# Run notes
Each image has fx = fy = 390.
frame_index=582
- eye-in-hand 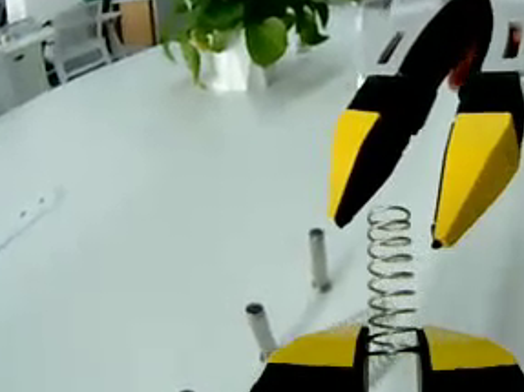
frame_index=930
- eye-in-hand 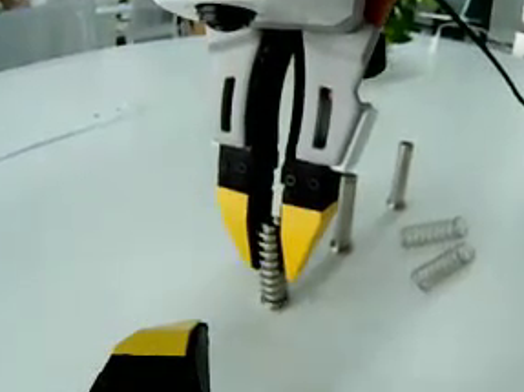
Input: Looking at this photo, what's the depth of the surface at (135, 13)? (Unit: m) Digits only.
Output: 2.81
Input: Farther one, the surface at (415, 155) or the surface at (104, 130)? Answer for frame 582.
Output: surface at (104, 130)
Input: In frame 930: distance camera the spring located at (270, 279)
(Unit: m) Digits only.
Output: 0.21
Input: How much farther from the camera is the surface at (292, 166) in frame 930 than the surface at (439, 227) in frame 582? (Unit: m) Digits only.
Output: 0.06
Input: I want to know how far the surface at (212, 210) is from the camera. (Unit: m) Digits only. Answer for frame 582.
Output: 0.42
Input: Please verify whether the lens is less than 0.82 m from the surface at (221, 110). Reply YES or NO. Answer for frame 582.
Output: YES
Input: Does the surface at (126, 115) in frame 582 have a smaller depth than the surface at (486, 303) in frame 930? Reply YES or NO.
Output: NO
